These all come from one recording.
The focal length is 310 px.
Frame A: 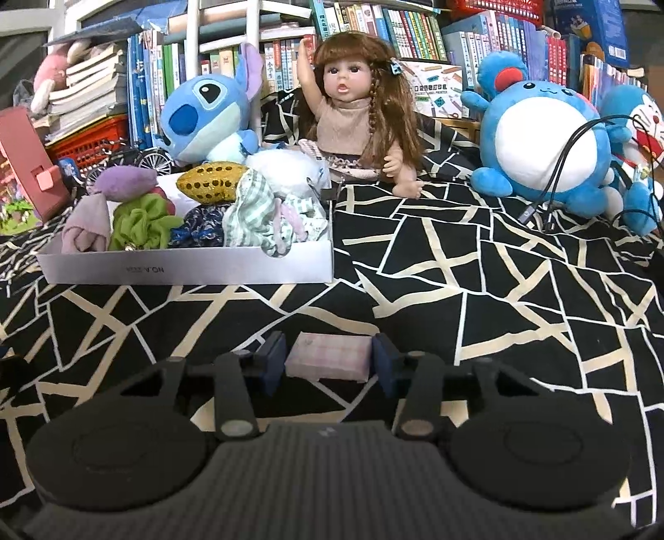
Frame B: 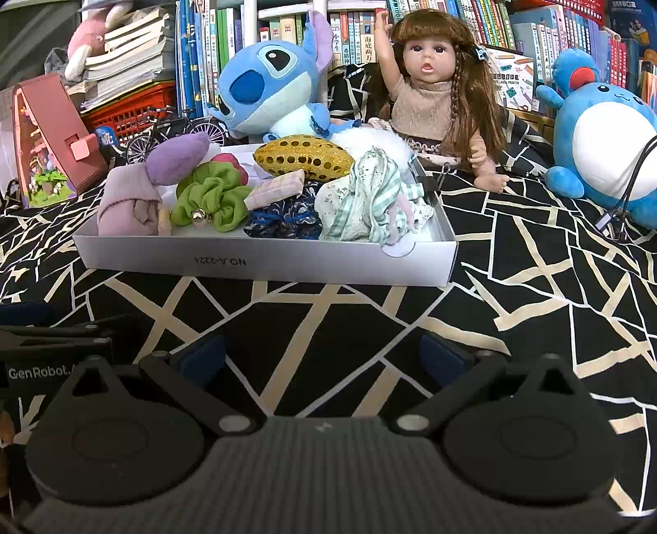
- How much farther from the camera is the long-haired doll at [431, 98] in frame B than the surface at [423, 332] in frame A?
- 145 millimetres
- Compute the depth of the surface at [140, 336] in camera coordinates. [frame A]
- about 178 millimetres
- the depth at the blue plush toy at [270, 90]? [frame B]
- about 322 millimetres
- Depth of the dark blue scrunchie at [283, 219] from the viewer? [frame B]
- about 212 millimetres
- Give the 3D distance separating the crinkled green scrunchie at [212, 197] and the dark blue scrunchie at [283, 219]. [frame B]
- about 73 millimetres
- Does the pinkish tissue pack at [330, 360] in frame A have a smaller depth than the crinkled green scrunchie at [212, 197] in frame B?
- yes
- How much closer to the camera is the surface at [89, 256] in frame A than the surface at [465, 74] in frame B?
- 86 millimetres
